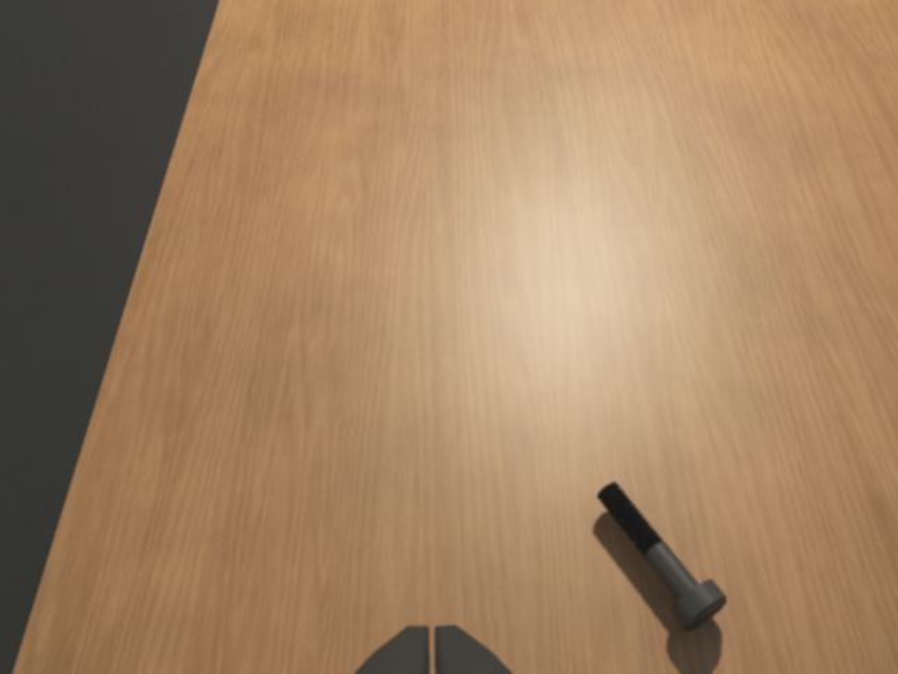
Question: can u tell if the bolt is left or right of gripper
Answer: Right

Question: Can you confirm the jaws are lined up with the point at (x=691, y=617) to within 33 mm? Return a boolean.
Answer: False

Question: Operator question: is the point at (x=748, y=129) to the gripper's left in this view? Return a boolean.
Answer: False

